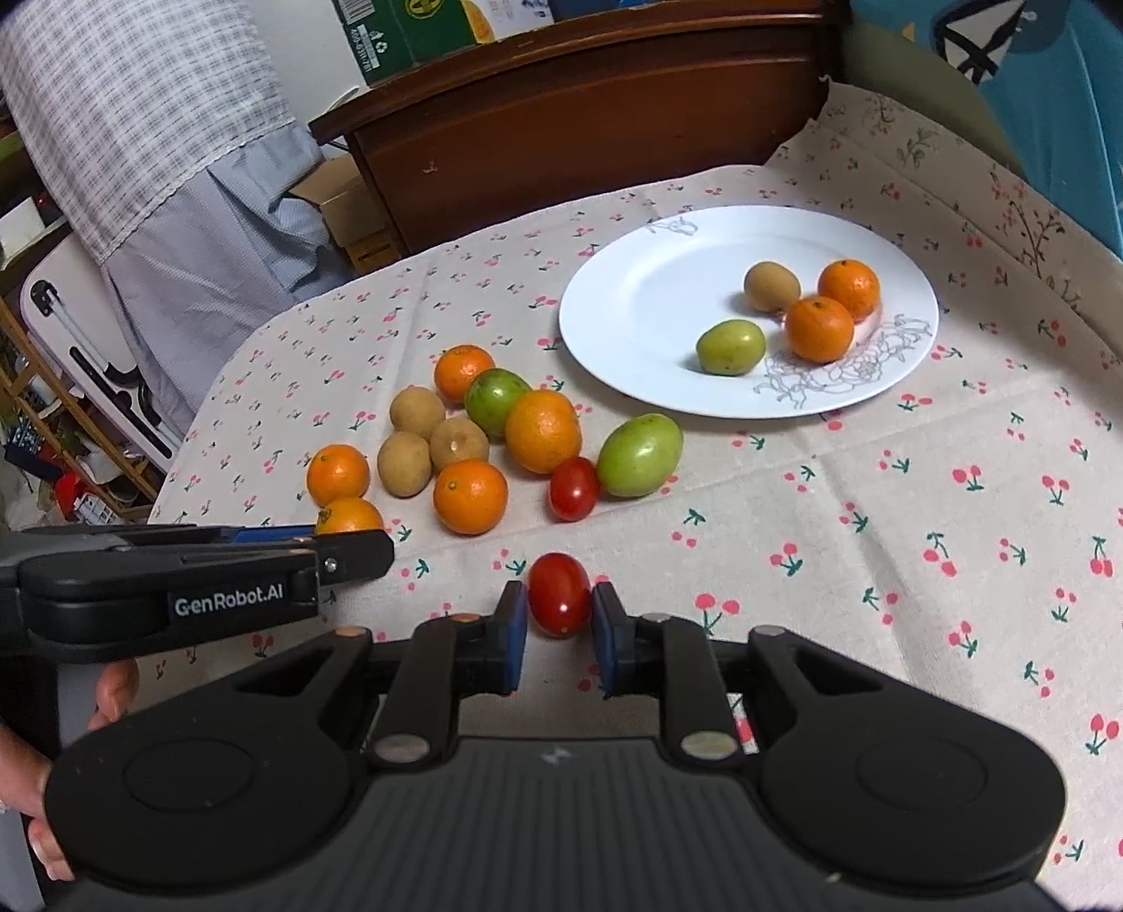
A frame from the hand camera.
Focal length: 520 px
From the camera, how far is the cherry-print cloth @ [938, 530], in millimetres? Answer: approximately 146 millimetres
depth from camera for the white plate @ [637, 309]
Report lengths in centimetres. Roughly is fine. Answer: approximately 28 centimetres
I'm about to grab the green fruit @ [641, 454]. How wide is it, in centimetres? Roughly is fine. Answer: approximately 4 centimetres
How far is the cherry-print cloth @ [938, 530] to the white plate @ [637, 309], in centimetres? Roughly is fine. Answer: approximately 19 centimetres
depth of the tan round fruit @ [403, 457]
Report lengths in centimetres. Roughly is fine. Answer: approximately 23 centimetres
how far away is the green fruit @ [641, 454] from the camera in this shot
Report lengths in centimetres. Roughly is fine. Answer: approximately 18 centimetres
